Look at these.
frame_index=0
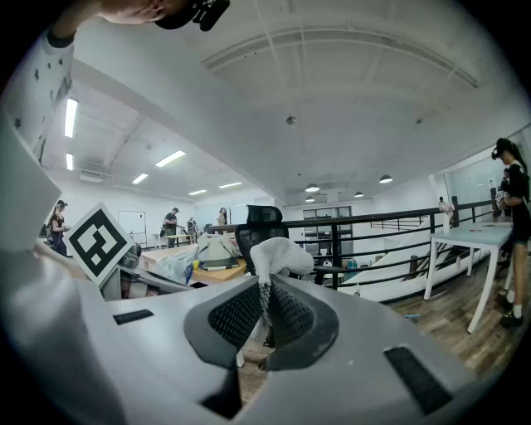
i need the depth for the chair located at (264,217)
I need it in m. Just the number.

0.979

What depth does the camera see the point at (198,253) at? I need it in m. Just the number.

0.767

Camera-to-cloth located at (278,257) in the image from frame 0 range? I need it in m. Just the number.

0.116

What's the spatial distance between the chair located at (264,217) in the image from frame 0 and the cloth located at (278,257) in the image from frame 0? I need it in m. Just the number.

0.863

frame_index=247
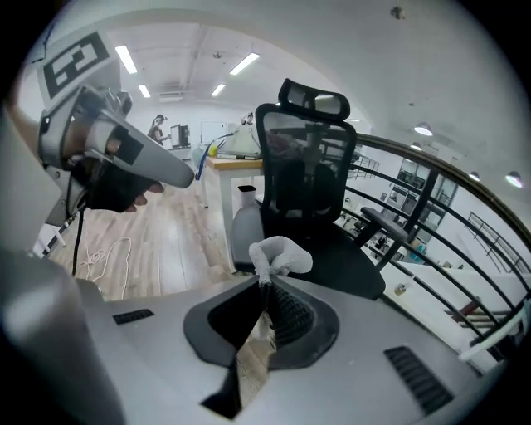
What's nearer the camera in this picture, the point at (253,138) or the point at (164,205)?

point at (253,138)

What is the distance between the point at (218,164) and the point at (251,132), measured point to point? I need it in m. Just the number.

0.351

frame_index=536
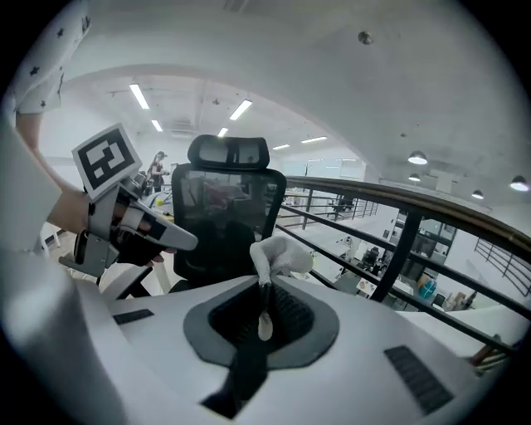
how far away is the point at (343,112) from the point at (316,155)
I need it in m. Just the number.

3.228

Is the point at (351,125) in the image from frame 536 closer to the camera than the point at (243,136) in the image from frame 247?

no

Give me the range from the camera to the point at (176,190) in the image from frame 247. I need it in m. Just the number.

2.093

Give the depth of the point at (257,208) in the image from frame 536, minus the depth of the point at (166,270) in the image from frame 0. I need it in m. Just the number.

-0.096

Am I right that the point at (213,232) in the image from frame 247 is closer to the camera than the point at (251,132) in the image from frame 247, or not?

no

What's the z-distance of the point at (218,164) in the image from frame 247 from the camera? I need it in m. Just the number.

0.433

